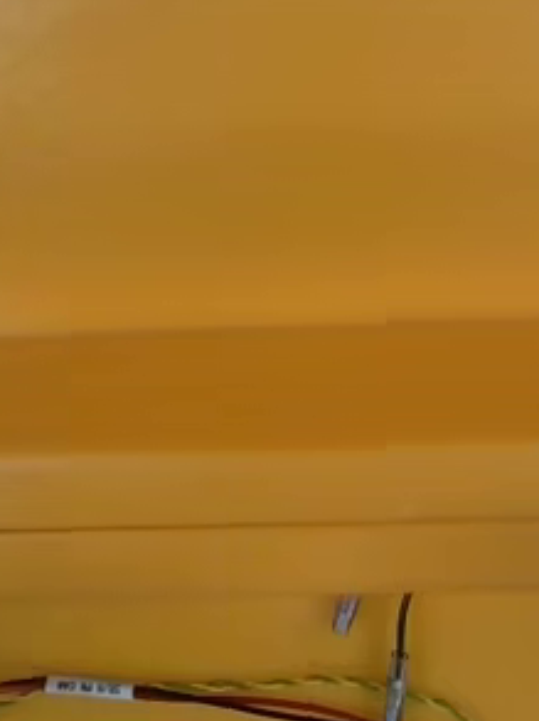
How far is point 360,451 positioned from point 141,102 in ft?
0.327

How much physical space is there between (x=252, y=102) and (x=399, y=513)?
0.100 m

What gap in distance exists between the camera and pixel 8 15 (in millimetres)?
219

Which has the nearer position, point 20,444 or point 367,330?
point 20,444

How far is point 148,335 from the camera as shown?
240 millimetres

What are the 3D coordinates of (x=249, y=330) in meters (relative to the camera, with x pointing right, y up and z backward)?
(-0.005, 0.007, -0.238)

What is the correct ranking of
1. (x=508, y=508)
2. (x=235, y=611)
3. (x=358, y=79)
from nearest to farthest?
(x=508, y=508) < (x=358, y=79) < (x=235, y=611)

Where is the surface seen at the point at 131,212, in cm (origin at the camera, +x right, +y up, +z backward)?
(-3.2, 3.5, -23.1)

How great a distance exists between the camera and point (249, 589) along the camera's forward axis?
188mm

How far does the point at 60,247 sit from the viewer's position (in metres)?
0.235

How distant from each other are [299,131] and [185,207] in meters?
0.032

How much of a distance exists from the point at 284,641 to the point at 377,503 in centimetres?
9.7

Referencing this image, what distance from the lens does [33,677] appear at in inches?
10.68

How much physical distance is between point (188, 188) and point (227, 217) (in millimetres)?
11

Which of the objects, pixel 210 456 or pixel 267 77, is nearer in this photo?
pixel 210 456

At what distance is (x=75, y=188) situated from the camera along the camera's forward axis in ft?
0.756

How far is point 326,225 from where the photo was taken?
0.229 metres

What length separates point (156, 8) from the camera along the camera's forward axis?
0.216 meters

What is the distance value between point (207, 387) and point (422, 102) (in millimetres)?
81

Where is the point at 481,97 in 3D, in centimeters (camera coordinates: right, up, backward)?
(4.8, 6.0, -21.7)

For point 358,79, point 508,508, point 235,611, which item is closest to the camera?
point 508,508

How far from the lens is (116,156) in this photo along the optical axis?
8.95 inches

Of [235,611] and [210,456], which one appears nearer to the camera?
[210,456]
